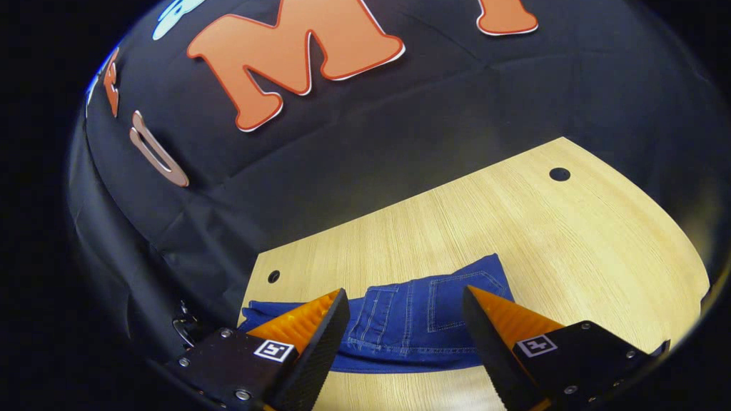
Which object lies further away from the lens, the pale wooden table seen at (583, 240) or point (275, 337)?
The pale wooden table seen at (583, 240)
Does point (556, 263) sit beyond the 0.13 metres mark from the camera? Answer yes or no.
Yes
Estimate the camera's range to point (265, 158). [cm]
47.0 centimetres
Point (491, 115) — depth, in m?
0.411 metres
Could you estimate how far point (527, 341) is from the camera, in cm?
6.0 centimetres
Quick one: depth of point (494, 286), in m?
0.284 metres
